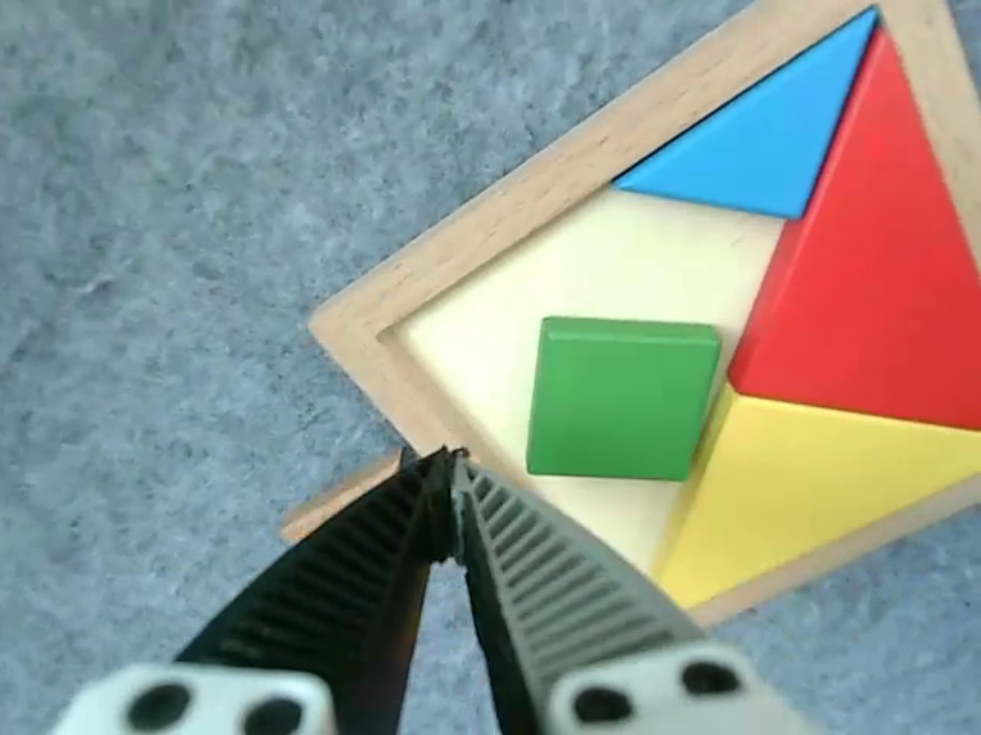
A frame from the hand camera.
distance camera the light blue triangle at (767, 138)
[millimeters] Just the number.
119
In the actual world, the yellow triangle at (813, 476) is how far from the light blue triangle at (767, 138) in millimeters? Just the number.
75
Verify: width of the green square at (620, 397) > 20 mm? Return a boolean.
true
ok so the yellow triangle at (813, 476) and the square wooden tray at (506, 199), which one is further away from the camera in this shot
yellow triangle
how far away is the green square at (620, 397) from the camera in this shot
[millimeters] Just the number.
141
